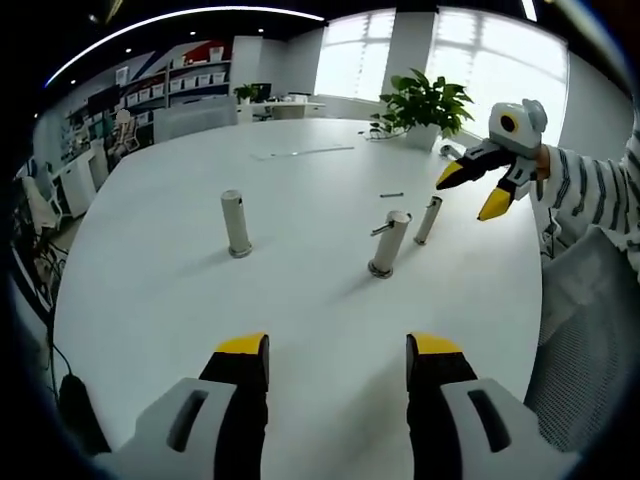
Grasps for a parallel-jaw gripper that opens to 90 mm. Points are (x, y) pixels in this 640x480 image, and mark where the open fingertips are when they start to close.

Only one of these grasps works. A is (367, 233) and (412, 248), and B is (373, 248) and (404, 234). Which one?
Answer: A

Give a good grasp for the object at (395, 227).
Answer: [[370, 223], [403, 269]]

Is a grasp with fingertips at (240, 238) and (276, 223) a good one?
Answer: No

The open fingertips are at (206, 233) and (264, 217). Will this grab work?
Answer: Yes

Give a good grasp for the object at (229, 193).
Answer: [[215, 227], [255, 219]]

